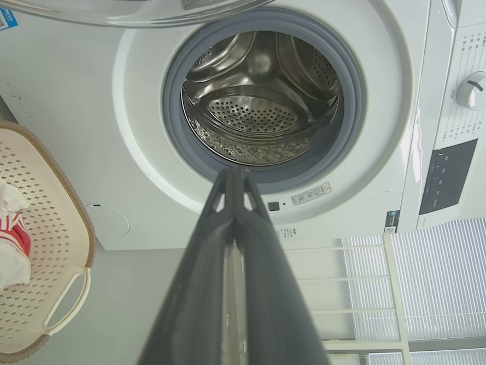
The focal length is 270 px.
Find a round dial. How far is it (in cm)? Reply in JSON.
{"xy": [478, 87], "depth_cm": 38.9}
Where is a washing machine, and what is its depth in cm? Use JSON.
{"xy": [276, 74], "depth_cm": 80.9}
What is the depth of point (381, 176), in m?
0.490
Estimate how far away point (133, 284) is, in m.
0.836
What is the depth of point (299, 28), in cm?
38.9
